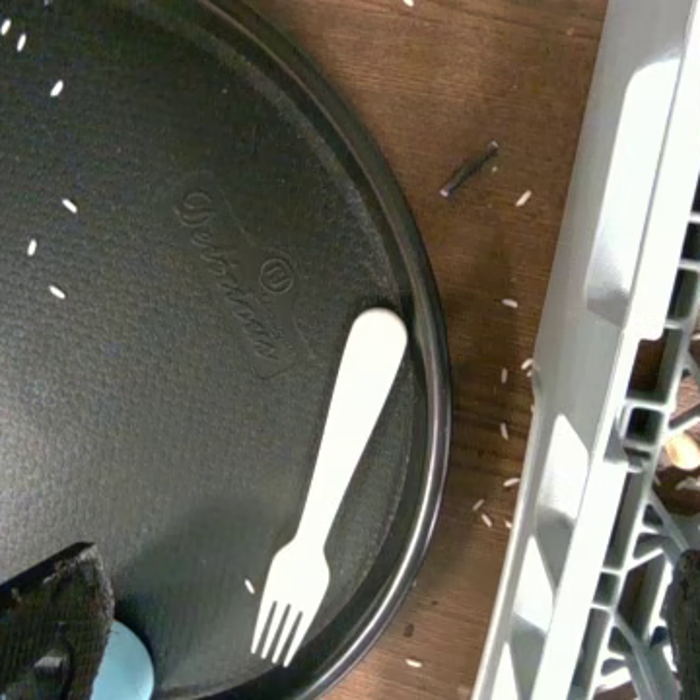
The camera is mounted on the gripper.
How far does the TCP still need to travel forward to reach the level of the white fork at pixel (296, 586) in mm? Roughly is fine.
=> 135
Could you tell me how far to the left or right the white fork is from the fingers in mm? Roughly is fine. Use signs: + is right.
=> -37
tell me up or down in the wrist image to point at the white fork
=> down
